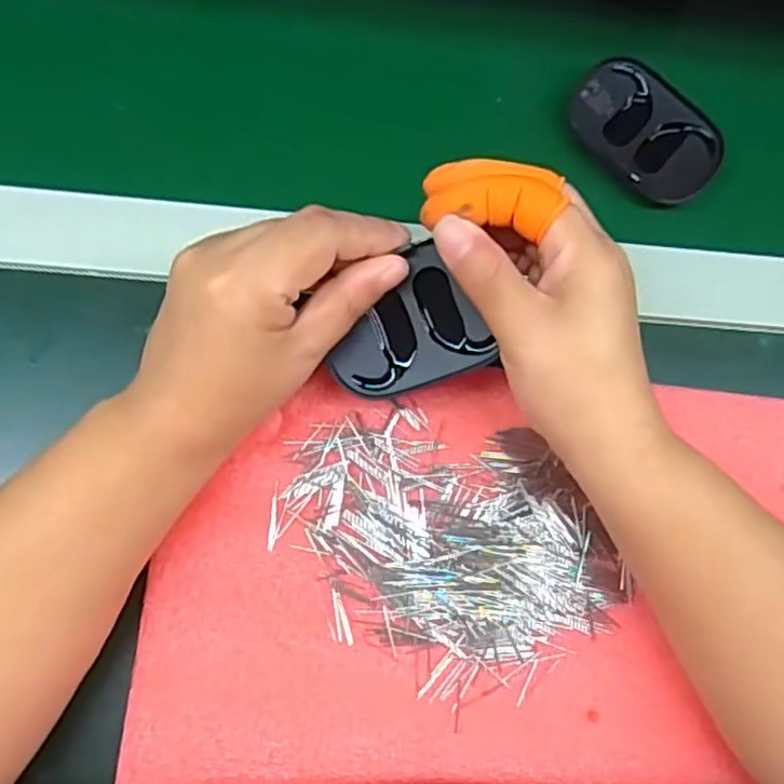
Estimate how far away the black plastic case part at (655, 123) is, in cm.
39.1
